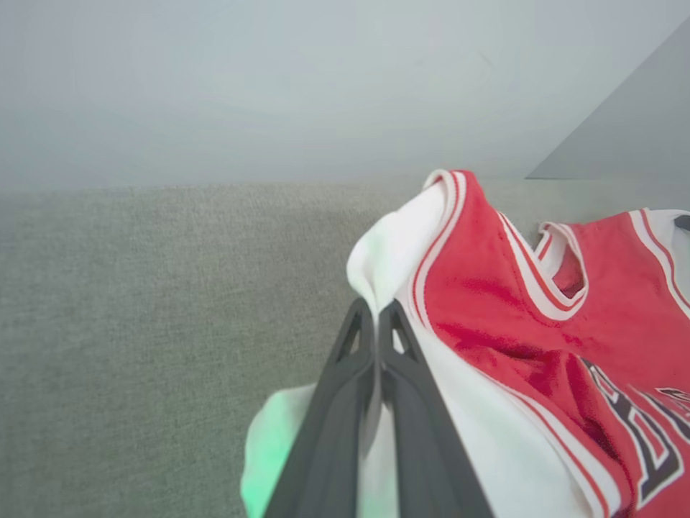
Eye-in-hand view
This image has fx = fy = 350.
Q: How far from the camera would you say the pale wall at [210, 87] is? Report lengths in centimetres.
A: 32.5
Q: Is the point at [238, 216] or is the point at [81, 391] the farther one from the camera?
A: point at [238, 216]
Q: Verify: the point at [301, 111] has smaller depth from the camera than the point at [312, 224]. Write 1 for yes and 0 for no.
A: 0
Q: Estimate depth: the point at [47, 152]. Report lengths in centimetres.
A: 36.0
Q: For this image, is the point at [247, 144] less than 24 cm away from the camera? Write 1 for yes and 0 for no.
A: 0
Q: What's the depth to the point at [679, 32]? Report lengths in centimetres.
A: 32.3
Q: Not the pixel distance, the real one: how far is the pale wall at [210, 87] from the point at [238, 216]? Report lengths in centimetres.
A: 15.9
